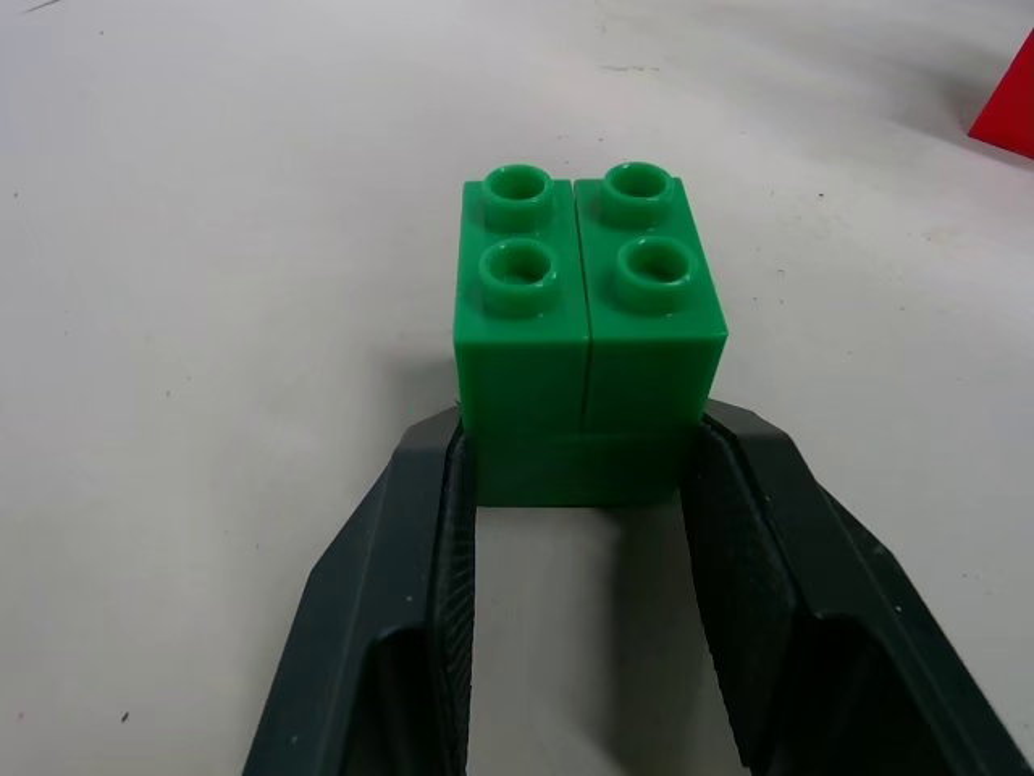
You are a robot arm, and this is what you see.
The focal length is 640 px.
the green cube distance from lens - 0.077 meters
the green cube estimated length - 0.049 meters
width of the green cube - 0.033 meters
